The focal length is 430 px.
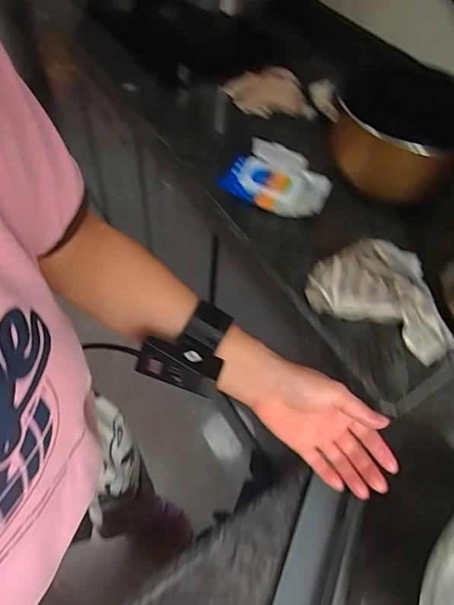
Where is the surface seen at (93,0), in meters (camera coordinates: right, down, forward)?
(-0.356, -0.809, 1.120)

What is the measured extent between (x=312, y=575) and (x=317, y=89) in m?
0.821

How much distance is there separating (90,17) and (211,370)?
116.4 centimetres

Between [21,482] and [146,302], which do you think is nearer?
[21,482]

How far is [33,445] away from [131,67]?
3.651 feet

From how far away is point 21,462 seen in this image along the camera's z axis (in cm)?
21.4

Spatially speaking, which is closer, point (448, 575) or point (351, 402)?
point (351, 402)

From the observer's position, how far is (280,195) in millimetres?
705

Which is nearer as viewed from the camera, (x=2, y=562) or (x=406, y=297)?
(x=2, y=562)

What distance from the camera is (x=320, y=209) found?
0.704 m

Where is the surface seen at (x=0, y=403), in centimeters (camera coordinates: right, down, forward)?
(-10.2, 4.5, 19.7)

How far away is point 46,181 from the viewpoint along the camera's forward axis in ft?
0.859

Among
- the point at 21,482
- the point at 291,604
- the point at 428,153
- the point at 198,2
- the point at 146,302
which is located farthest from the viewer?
the point at 198,2

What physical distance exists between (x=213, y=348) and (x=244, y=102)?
708 millimetres

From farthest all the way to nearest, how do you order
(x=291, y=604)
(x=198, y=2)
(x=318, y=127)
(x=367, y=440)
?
1. (x=198, y=2)
2. (x=318, y=127)
3. (x=291, y=604)
4. (x=367, y=440)

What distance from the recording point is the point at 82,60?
99.9cm

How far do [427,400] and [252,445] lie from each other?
0.771 meters

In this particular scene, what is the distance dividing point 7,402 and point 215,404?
1096mm

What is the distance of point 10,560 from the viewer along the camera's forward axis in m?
0.239

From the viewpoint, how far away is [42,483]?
0.778ft

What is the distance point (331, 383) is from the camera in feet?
1.241

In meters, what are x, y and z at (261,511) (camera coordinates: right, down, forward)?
(0.037, 0.219, 0.467)

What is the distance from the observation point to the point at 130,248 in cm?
38.2
